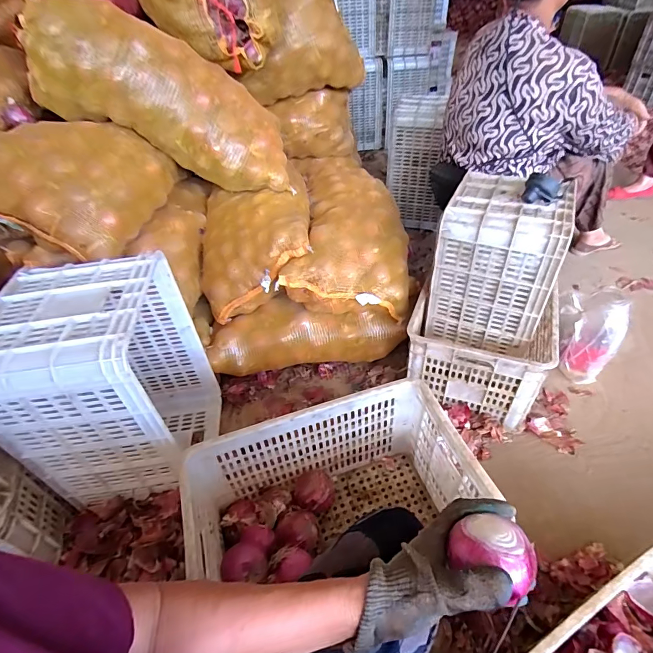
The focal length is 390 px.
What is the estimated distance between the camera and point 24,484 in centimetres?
78.5

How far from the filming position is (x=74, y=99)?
107.2 centimetres

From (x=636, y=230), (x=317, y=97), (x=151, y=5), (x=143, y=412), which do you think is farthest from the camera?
(x=636, y=230)

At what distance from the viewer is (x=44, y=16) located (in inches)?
39.65

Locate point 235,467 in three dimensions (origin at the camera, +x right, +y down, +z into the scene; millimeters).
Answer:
(-193, 305, 828)

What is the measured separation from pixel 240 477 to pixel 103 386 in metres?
0.349

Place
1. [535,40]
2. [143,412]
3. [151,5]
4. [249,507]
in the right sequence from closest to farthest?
[143,412] → [249,507] → [535,40] → [151,5]

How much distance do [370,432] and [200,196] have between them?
1.019m

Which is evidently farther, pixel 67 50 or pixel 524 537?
pixel 67 50

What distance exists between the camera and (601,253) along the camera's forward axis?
5.309 ft

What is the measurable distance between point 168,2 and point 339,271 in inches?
33.54

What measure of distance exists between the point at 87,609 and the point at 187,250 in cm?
101.1

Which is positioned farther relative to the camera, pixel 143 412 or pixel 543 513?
pixel 543 513

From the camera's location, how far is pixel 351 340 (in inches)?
46.06

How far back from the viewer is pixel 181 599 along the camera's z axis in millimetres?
384

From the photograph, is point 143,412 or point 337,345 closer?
point 143,412

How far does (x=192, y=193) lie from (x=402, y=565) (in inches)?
52.92

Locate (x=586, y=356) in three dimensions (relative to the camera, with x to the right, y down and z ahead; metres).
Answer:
(0.752, 0.088, 1.076)

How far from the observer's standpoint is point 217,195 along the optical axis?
129.6 cm

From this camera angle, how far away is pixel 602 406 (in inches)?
42.03

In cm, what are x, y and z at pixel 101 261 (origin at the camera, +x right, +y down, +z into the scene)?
(-47.3, -13.5, 85.8)

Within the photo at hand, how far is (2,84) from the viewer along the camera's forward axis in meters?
1.121

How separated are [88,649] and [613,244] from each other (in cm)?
206.5
